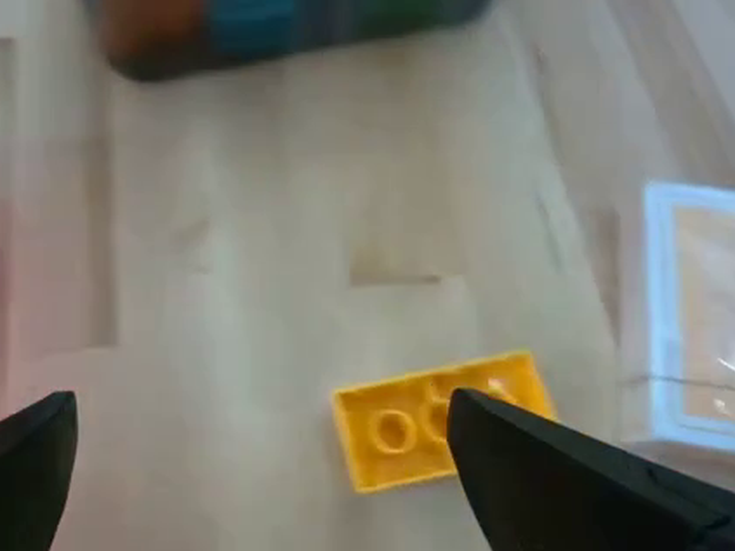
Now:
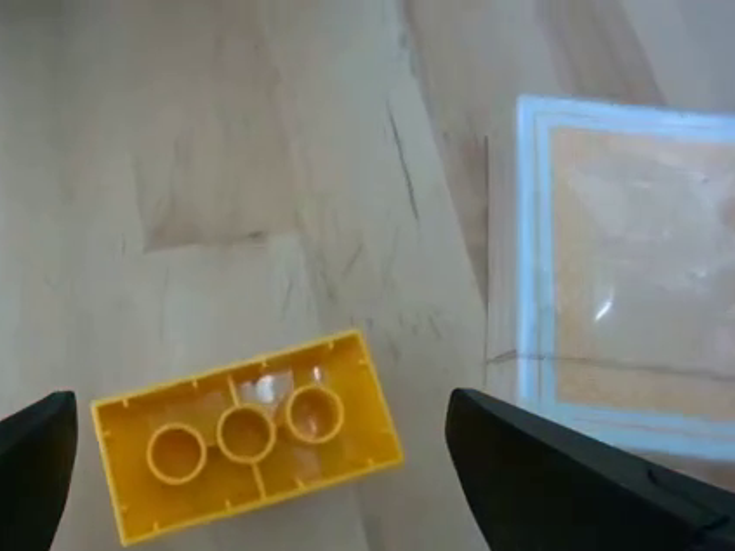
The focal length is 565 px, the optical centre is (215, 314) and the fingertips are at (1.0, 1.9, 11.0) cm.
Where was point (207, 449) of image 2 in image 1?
[416, 430]
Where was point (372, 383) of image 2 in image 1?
[540, 391]
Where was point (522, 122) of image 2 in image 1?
[649, 204]
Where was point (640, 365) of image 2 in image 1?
out of view
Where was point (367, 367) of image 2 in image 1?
[535, 379]
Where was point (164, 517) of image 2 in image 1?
[382, 476]
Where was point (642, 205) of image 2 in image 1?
out of view
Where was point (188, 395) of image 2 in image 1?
[402, 390]
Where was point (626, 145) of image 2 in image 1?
out of view
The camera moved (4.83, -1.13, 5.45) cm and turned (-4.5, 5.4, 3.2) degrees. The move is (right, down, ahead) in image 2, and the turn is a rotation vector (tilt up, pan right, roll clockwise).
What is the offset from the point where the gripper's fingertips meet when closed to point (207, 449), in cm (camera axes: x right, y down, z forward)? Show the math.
Same point in image 1: (416, 430)
Lens distortion: small
With the camera's turn undone = (416, 430) rotated by (4.5, -5.4, -3.2) degrees = (360, 372)
Disparity in x = 360 - 207 = 153 px
Pixels from centre = 360 - 215 = 145 px
Depth = (focal length * move right - pixels from centre * move ahead) / disparity = (565 * 4.83 - 145 * 5.45) / 153 = (2728.95 - 790.25) / 153 = 1938.7 / 153 = 12.7 cm
Right of the camera = (x - centre x) * depth / focal length = (207 - 215) * 12.7 / 565 = -0.2 cm
Down from the camera = (y - centre y) * depth / focal length = (449 - 314) * 12.7 / 565 = 3.0 cm
From the fingertips = (right, down, depth) - fingertips = (-0.2, 3.0, 12.7) - (1.0, 1.9, 11.0) = (-1.2, 1.1, 1.7) cm
Between the fingers? maybe
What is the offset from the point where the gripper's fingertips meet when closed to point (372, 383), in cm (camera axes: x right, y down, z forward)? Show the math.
Same point in image 1: (540, 391)
Lens distortion: small
With the camera's turn undone = (540, 391) rotated by (4.5, -5.4, -3.2) degrees = (473, 328)
Disparity in x = 473 - 372 = 101 px
Pixels from centre = 473 - 215 = 258 px
Depth = (focal length * move right - pixels from centre * move ahead) / disparity = (565 * 4.83 - 258 * 5.45) / 101 = (2728.95 - 1406.1) / 101 = 1322.85 / 101 = 13.1 cm
Right of the camera = (x - centre x) * depth / focal length = (372 - 215) * 13.1 / 565 = 3.6 cm
Down from the camera = (y - centre y) * depth / focal length = (383 - 314) * 13.1 / 565 = 1.6 cm
From the fingertips = (right, down, depth) - fingertips = (3.6, 1.6, 13.1) - (1.0, 1.9, 11.0) = (2.6, -0.3, 2.1) cm
Between the fingers? no
